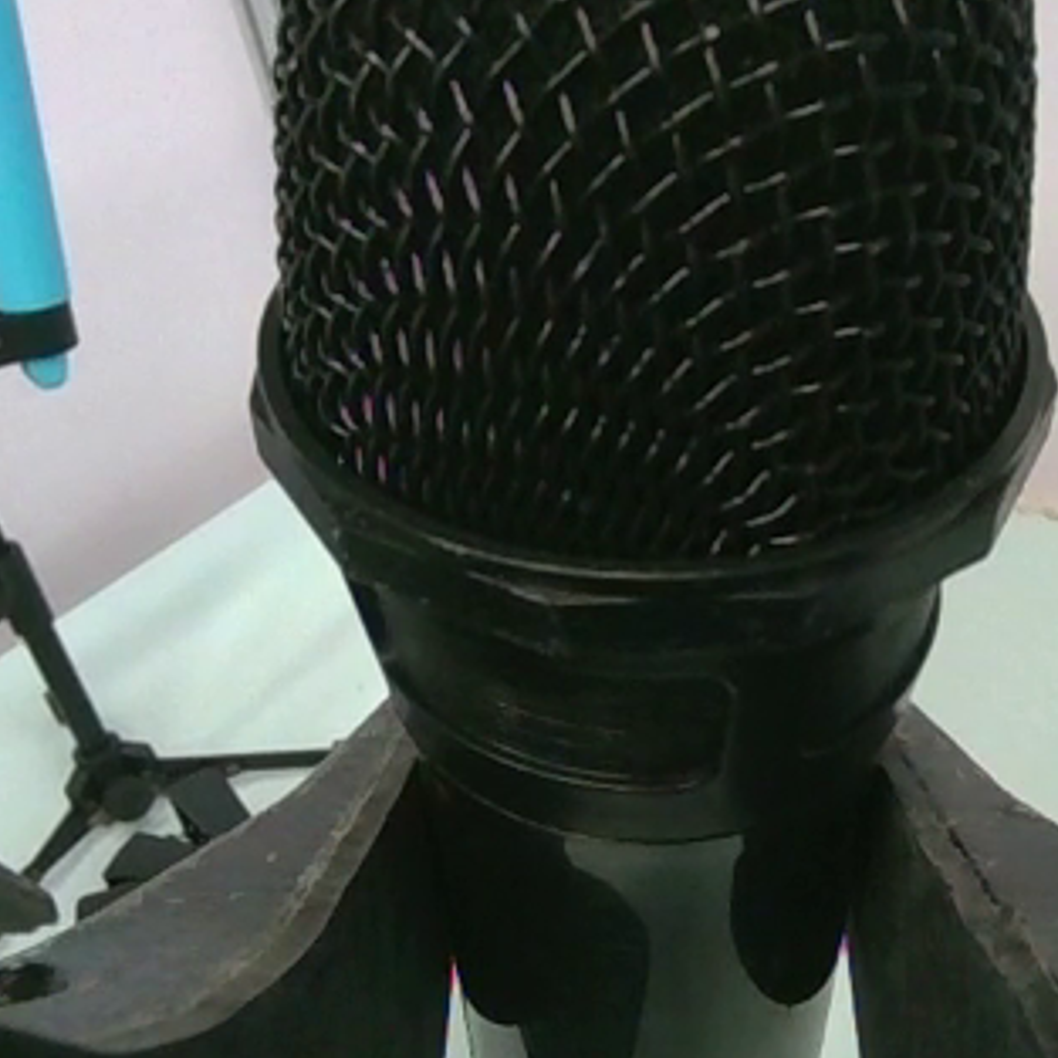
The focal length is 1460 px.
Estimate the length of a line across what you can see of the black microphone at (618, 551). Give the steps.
Physical span ≈ 4.1 cm
Endpoints: (335, 556), (987, 545)
Apparent span = √((987 − 335)² + (556 − 545)²) = 652 px
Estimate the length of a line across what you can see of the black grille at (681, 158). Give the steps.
Physical span ≈ 4.4 cm
Endpoints: (278, 158), (1029, 158)
Apparent span = 1029 − 278 = 751 px
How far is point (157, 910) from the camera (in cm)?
8.7
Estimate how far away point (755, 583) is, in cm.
8.5
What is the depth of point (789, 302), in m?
0.078
